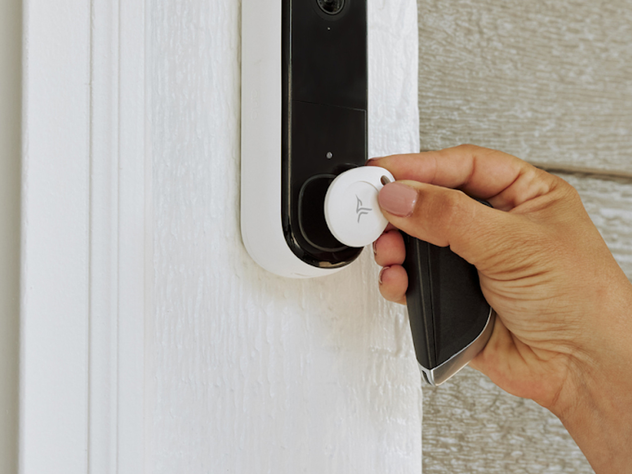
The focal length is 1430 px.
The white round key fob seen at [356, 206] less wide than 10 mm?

Nope.

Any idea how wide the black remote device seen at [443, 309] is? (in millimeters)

About 32 mm across.

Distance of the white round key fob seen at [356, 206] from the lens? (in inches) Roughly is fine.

22 in or so.

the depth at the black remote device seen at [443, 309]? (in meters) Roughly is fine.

Looks like 0.58 m.

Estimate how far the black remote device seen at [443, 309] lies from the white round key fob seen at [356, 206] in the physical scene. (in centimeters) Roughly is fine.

Roughly 6 cm.

